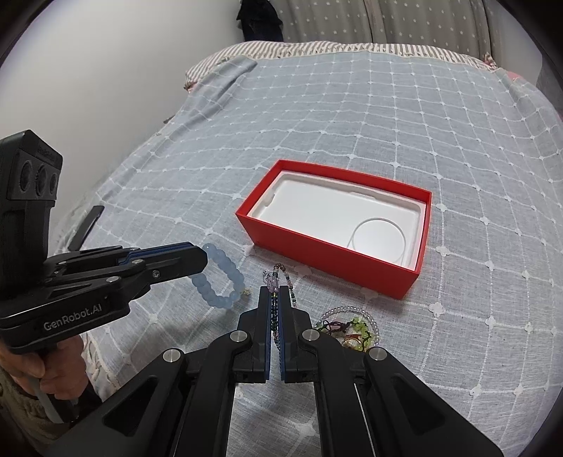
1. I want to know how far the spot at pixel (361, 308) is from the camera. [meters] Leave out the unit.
0.181
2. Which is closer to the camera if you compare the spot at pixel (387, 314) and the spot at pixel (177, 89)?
spot at pixel (387, 314)
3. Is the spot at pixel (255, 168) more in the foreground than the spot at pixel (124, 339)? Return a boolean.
false
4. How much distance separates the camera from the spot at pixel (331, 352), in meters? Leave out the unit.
0.068
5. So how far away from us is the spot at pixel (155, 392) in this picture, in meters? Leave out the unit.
0.046
